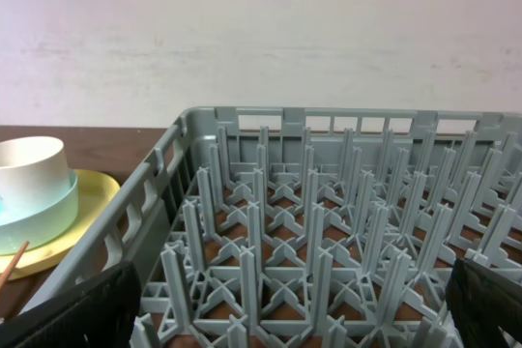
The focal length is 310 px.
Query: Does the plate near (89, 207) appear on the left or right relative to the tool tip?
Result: Pretty sure it's left.
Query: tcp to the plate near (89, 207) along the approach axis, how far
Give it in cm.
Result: 26.2 cm along the approach axis.
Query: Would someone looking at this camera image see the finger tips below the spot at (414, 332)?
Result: No.
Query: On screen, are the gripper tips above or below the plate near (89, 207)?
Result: The gripper tips appear below the plate near (89, 207) in the photo.
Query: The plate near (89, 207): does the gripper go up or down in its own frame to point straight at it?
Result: The gripper should go down.
